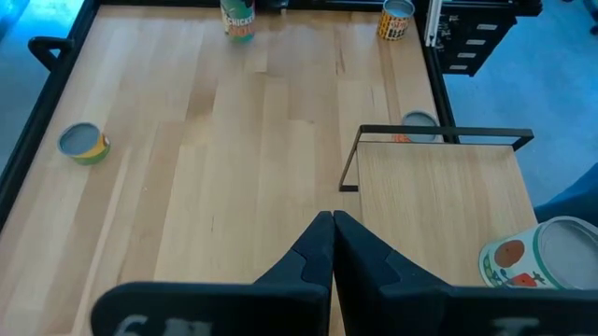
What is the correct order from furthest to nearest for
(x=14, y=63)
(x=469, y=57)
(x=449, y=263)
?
(x=14, y=63) > (x=469, y=57) > (x=449, y=263)

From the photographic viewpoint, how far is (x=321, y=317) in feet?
0.122

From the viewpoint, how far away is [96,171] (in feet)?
1.650

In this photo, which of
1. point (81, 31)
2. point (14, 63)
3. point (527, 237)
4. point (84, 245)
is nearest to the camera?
point (527, 237)

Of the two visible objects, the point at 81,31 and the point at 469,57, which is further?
the point at 469,57

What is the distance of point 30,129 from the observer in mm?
518

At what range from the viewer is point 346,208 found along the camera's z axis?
48.6cm

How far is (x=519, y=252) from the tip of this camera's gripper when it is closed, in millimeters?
235

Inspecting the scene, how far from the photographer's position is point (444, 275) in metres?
0.304

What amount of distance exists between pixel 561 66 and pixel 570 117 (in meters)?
0.393

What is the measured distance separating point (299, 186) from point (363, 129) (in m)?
0.189

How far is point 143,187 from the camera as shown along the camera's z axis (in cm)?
49.3

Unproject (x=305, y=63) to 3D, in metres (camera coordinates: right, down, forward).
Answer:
(0.007, -0.223, 0.621)

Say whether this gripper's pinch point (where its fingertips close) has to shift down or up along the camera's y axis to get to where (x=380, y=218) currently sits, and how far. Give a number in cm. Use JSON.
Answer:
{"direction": "down", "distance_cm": 3.3}

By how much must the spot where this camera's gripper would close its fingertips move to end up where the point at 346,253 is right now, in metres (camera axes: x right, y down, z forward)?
(0.002, 0.003, -0.028)

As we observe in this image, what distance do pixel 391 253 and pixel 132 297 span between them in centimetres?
5.5

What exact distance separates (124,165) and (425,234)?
477mm

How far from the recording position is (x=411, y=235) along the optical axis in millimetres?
321

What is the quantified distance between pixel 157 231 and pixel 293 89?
13.81 inches

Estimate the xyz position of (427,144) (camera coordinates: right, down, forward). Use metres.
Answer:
(0.155, -0.033, 0.372)

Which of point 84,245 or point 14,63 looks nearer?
point 84,245

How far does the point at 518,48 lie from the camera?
73.14 inches

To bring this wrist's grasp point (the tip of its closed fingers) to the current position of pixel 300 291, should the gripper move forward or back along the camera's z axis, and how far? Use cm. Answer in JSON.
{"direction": "back", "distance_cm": 7.5}

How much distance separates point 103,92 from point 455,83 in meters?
1.718

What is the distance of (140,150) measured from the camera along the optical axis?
522mm

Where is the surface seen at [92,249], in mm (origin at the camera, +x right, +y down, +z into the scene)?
(-311, 117, 446)

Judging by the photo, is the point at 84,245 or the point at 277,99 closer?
the point at 84,245
